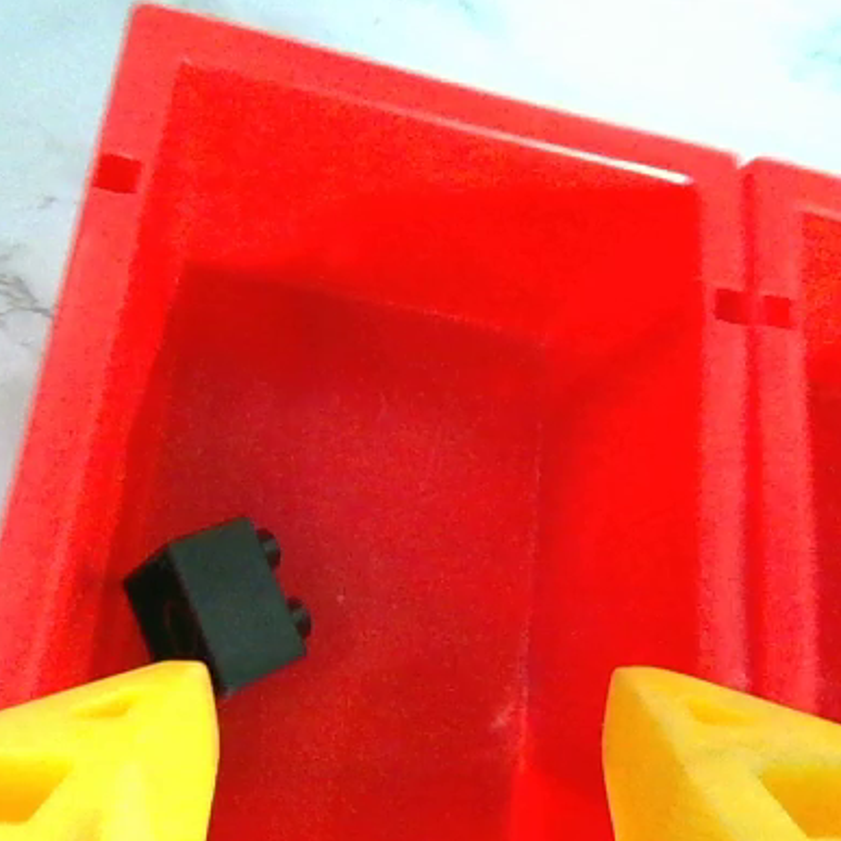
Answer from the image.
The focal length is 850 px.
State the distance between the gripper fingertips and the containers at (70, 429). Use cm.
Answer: about 6.8 cm
